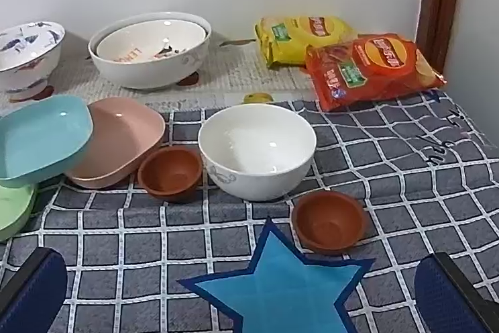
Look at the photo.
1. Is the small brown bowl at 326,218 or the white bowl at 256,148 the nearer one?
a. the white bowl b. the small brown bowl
b.
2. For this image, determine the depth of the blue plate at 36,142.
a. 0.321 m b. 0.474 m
b.
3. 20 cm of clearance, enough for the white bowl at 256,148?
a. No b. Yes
b.
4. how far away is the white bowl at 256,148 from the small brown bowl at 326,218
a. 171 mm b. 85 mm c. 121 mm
c.
